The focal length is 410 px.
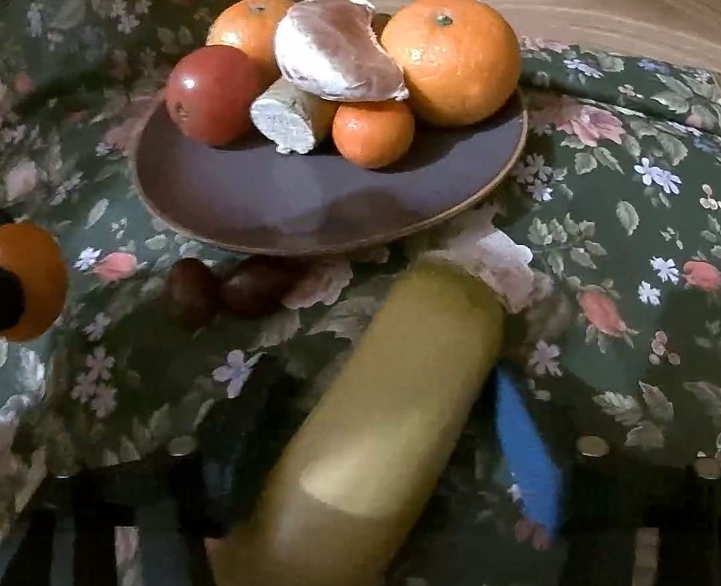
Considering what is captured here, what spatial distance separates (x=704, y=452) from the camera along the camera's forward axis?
0.09 meters

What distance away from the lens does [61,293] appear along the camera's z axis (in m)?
0.10

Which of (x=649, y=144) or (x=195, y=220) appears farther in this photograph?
(x=649, y=144)

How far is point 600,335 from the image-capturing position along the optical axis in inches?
4.97

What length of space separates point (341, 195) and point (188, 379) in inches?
3.69

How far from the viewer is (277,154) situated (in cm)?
18.7

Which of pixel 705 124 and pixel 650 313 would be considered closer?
pixel 650 313

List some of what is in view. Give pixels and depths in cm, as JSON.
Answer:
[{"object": "cloth", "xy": [665, 256], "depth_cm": 14.2}, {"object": "plate", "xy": [296, 209], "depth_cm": 16.5}]

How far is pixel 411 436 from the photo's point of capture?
0.287 feet

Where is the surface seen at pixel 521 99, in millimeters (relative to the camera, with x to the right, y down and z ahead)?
(77, -92, 172)

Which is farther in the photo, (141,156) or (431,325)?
(141,156)

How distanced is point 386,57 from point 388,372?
130 mm

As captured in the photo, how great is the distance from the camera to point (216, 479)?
0.237 ft

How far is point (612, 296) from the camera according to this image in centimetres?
13.5

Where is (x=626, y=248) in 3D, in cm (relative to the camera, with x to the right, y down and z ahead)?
(11.1, -1.7, 14.6)

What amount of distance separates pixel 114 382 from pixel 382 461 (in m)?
0.10

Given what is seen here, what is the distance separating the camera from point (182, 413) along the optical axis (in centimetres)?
12.3

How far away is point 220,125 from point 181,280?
0.262 feet
